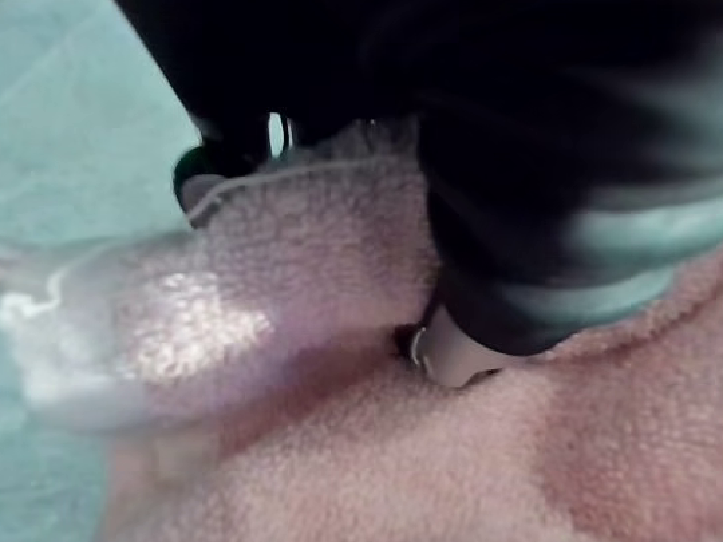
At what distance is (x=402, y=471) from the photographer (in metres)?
0.089

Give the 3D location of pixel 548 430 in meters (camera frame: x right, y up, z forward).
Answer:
(0.041, -0.035, 0.086)

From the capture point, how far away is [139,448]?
11.6 centimetres

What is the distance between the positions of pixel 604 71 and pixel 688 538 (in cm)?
8.6

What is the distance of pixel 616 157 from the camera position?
1.92 inches

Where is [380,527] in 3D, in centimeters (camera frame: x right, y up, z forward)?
(0.4, -5.3, 8.2)

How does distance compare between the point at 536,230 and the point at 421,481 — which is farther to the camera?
the point at 421,481

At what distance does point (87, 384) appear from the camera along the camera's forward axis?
0.372 ft

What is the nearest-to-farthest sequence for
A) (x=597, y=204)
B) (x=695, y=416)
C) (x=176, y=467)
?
(x=597, y=204) < (x=695, y=416) < (x=176, y=467)

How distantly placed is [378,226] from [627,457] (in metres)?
0.069

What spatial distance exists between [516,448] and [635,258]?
1.97 inches

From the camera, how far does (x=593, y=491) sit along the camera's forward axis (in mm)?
78

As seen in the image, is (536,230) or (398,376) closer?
(536,230)

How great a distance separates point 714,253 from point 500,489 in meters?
0.067

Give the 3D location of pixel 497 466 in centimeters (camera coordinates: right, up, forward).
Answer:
(3.0, -4.3, 8.6)

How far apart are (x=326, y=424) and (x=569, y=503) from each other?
0.055m

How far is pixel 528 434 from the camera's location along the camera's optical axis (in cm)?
8.7

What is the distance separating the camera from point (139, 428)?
0.114 meters

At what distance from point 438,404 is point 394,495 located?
0.87 inches

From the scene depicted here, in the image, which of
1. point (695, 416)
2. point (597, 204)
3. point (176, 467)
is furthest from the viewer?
point (176, 467)

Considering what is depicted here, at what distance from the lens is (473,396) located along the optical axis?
0.094m

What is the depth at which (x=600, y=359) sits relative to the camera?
87 mm

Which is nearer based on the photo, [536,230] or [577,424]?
[536,230]
